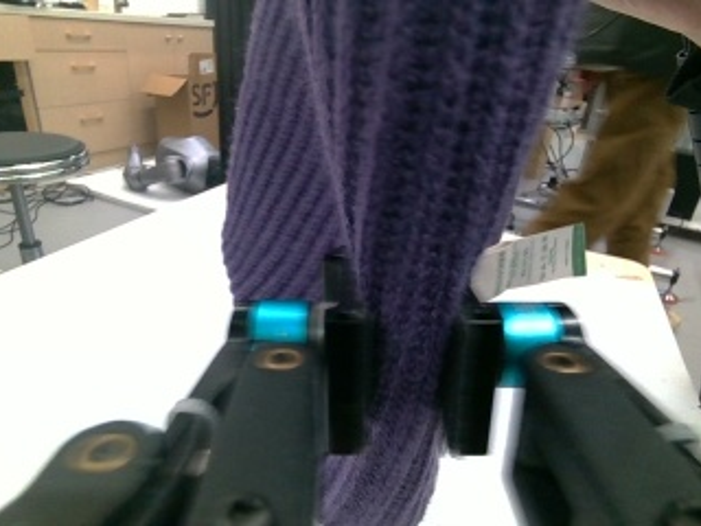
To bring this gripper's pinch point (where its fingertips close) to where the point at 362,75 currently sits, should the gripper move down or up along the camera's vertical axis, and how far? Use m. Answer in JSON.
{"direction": "up", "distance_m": 0.036}

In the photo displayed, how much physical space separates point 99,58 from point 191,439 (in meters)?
3.123

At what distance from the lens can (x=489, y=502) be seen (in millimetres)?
244

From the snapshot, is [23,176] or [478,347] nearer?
[478,347]

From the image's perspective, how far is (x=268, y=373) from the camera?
0.069 metres

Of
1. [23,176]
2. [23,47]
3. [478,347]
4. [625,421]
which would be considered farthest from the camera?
[23,47]

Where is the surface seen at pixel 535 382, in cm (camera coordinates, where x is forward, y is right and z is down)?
(6.9, 2.7, 1.7)

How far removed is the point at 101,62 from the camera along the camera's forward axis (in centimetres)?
263.7

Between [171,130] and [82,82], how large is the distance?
514mm

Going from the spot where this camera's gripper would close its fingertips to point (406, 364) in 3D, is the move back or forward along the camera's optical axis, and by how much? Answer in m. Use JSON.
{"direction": "back", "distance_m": 0.023}

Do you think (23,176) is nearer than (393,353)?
No

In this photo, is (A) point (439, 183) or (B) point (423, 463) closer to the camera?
(A) point (439, 183)

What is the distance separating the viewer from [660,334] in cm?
41.5

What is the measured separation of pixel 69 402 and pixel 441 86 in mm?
300

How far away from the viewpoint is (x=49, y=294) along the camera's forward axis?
15.23 inches

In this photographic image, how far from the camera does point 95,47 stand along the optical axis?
2581 mm

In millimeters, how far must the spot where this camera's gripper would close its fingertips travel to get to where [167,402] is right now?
225

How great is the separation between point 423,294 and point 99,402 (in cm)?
26.9

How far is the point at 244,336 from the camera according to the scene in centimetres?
8.5

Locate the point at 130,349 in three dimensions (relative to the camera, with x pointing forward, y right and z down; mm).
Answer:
(330, -154, 61)

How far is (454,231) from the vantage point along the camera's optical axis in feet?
0.263

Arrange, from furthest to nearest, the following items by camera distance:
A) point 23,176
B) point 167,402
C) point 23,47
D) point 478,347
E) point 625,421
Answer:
1. point 23,47
2. point 23,176
3. point 167,402
4. point 478,347
5. point 625,421

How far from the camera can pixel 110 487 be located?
5.0 centimetres

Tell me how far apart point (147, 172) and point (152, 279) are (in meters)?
2.188

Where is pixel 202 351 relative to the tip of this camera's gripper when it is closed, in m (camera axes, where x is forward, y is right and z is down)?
(0.221, -0.113, 0.055)

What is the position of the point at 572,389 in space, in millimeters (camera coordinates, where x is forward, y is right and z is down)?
(66, 31, 17)
